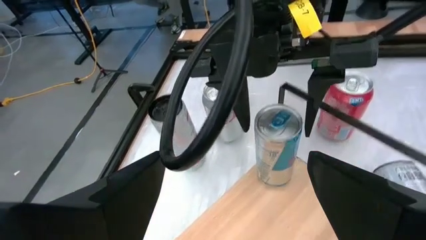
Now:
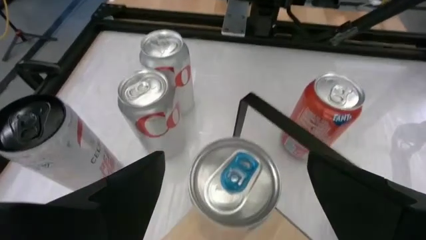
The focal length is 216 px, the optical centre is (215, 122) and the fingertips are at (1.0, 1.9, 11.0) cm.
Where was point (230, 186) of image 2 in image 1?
[276, 124]
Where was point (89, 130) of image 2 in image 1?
[189, 117]
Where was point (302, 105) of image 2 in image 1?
[327, 95]
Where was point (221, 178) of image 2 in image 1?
[271, 121]
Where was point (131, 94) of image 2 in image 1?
[211, 94]
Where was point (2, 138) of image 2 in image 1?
[152, 115]
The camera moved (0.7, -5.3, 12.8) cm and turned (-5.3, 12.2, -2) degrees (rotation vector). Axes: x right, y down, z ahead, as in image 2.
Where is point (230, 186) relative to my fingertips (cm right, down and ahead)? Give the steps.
Match in image 1: (276, 124)
Lens distortion: small
Without the rotation = (276, 124) rotated by (5.3, -12.2, 2) degrees = (229, 105)
Parallax in y = 105 - 186 = -81 px
Pixels from centre = 105 - 122 = -17 px
Depth = (focal length * move down - pixels from centre * move ahead) / parallax = (216 * (-5.3) - (-17) * 12.8) / (-81) = (-1144.8 - (-217.6)) / (-81) = -927.2 / (-81) = 11.4 cm
Right of the camera = (x - centre x) * depth / focal length = (230 - 215) * 11.4 / 216 = 0.8 cm
Down from the camera = (y - centre y) * depth / focal length = (186 - 122) * 11.4 / 216 = 3.4 cm
From the fingertips = (right, down, depth) - fingertips = (0.8, 3.4, 11.4) - (1.0, 1.9, 11.0) = (-0.2, 1.5, 0.4) cm
Between the fingers? maybe
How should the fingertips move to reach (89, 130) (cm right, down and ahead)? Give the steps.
Match in image 1: (189, 117)
Lens distortion: small
Without the rotation = (189, 117) rotated by (5.3, -12.2, 2) degrees = (141, 94)
Parallax in x = 141 - 89 = 52 px
Pixels from centre = 141 - 215 = -74 px
Depth = (focal length * move right - pixels from centre * move ahead) / parallax = (216 * 0.7 - (-74) * 12.8) / 52 = (151.2 - (-947.2)) / 52 = 1098.4 / 52 = 21.1 cm
Right of the camera = (x - centre x) * depth / focal length = (89 - 215) * 21.1 / 216 = -12.3 cm
Down from the camera = (y - centre y) * depth / focal length = (130 - 122) * 21.1 / 216 = 0.8 cm
From the fingertips = (right, down, depth) - fingertips = (-12.3, 0.8, 21.1) - (1.0, 1.9, 11.0) = (-13.3, -1.1, 10.1) cm
Between the fingers? no
